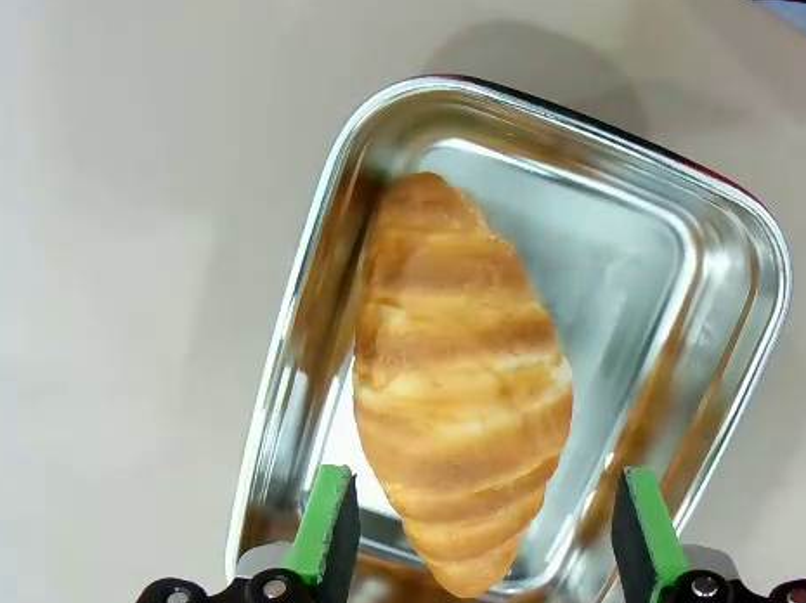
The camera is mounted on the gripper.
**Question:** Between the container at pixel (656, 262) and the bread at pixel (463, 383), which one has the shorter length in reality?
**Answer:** The bread.

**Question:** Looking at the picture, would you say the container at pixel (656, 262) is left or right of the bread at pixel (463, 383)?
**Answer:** Right.

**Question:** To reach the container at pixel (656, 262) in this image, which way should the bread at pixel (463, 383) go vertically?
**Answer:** Up.

